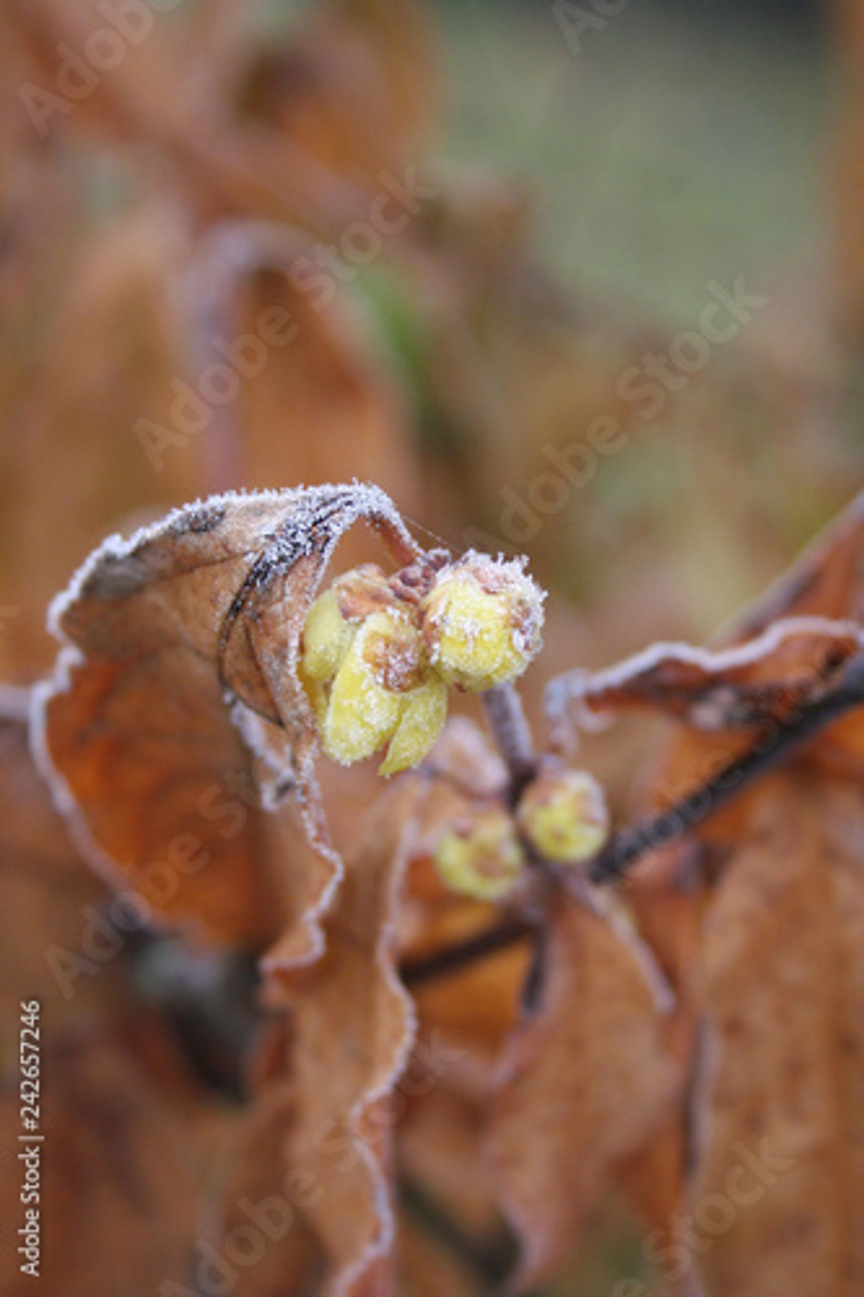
Input: What distance is there between the curled dry leaf at <195, 699> and the frosted flower bud at <481, 623>? Use cm.
Output: 3.6 cm
Input: How long is the yellow flower bud at <359, 704> please? Use cm.
Output: 1.0 cm
Input: Estimate the distance between the camera and the curled dry leaf at <195, 699>. Use cm.
Output: 16.4 cm
Input: How far is the frosted flower bud at <481, 623> from me, looking through this camera? Use cm.
Output: 13.7 cm
Input: For this image, determine the depth of the yellow flower bud at <359, 704>. Use cm.
Output: 13.8 cm
